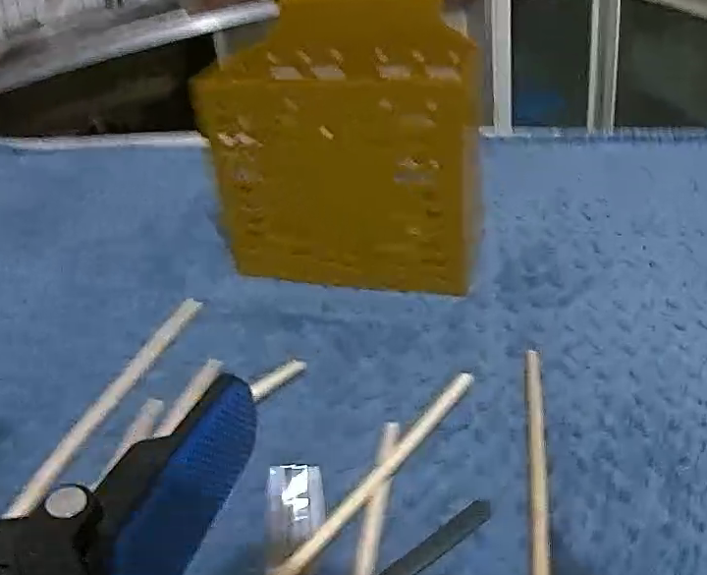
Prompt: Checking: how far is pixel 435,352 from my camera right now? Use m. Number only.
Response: 0.320

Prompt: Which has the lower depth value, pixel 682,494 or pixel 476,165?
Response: pixel 682,494

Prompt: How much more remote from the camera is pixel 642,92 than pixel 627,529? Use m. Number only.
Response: 1.064

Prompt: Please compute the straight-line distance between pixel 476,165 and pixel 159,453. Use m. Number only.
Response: 0.290

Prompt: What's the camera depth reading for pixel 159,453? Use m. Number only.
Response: 0.090

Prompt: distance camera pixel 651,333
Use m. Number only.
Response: 0.301

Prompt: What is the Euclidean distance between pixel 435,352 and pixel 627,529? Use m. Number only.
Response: 0.138

